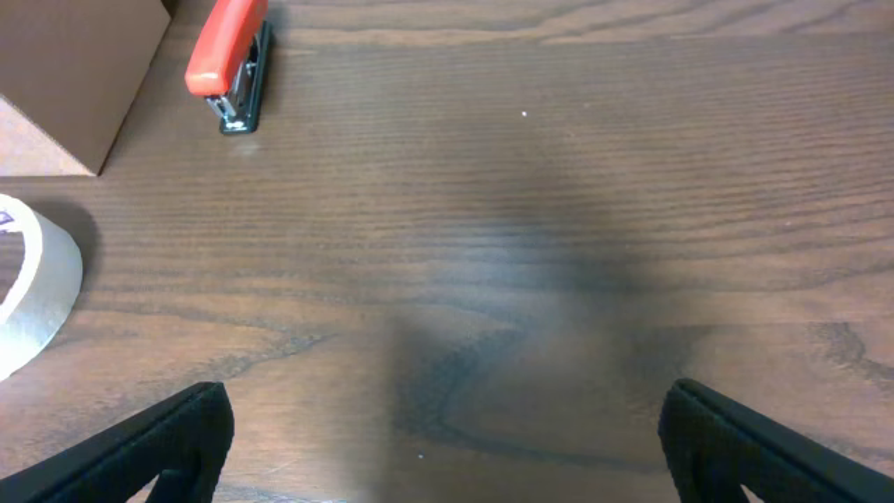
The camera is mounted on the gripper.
The side of the image the whitish tape roll must move toward to reach the red stapler is the right.
Vertical direction in the photo, the red stapler to the whitish tape roll: down.
